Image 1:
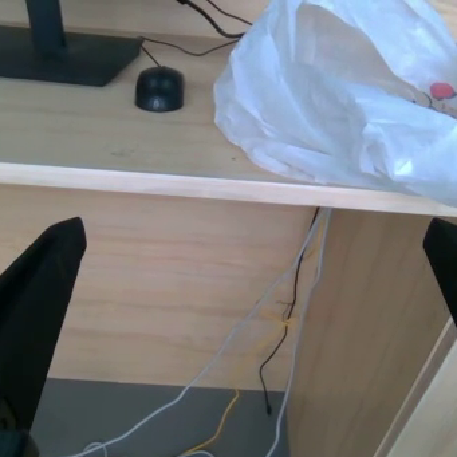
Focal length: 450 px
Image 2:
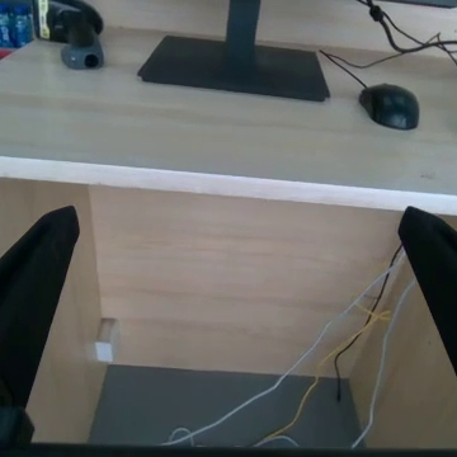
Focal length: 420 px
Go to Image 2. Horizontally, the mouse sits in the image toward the right.
